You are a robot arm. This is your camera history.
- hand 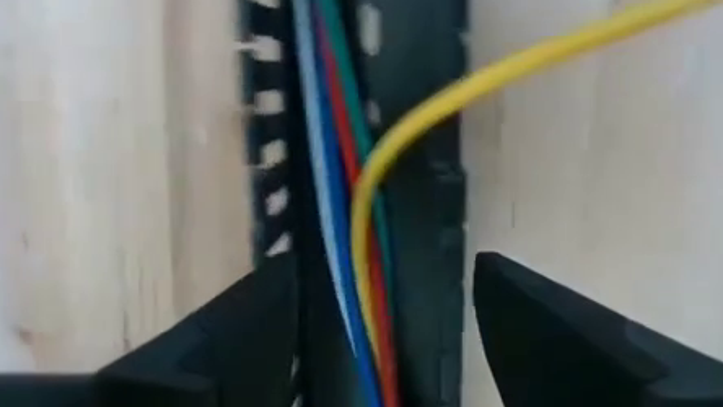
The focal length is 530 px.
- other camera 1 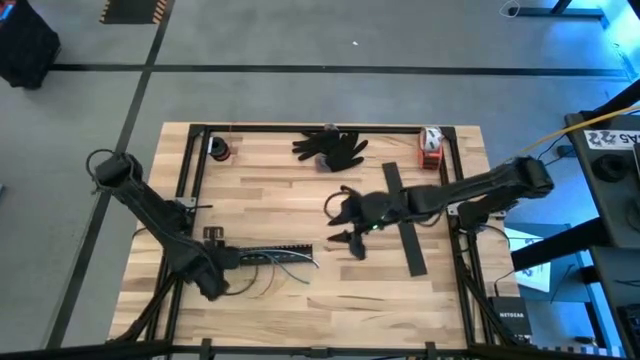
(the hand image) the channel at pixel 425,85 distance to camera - 148 mm
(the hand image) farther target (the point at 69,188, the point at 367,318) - the point at 69,188
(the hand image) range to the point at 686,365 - 65 mm
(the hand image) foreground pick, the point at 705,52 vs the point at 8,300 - the point at 705,52
